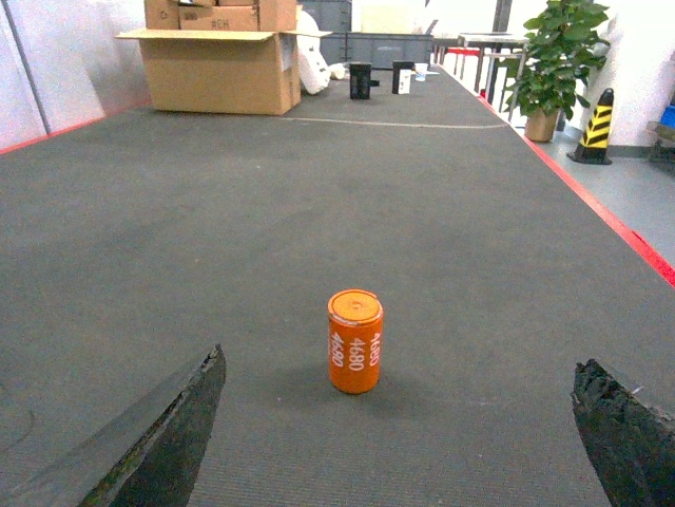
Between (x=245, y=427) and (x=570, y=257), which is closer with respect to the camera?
(x=245, y=427)

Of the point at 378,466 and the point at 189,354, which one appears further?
the point at 189,354

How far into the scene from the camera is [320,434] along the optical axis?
32.9 cm

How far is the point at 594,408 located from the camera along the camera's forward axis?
3.49 inches

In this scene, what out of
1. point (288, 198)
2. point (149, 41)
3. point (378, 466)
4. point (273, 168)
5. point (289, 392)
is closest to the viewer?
point (378, 466)

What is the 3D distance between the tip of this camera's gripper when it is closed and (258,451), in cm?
25.7

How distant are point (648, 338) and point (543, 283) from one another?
0.127m

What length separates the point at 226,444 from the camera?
320mm

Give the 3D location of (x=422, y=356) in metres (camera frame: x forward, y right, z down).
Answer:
(0.407, 0.077, 0.093)

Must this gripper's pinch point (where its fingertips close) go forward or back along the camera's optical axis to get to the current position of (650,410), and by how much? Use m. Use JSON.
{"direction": "back", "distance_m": 0.022}

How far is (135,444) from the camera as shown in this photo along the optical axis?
0.067 m

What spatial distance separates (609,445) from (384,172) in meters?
0.858

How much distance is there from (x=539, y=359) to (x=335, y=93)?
1681mm

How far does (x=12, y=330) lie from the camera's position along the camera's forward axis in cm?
43.5

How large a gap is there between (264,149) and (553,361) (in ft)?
2.781

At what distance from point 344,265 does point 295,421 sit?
25.8 cm

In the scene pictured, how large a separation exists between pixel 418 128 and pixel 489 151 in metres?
0.279

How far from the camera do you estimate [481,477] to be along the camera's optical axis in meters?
0.299

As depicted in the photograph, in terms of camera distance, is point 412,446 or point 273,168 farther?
point 273,168

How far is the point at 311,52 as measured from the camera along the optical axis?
5.938 feet

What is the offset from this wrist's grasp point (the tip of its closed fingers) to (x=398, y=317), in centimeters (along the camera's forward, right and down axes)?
(36.0, 5.1, 3.9)

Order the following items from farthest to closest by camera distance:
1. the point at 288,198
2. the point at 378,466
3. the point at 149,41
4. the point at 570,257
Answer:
the point at 149,41
the point at 288,198
the point at 570,257
the point at 378,466

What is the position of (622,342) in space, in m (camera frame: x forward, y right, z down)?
(0.428, 0.289, 0.085)

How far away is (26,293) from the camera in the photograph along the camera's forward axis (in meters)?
0.493

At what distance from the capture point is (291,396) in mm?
362

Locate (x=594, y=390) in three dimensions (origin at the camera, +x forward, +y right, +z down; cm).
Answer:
(8.9, 5.4, 2.8)

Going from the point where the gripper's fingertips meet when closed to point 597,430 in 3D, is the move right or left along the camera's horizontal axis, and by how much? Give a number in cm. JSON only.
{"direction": "right", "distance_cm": 4.5}
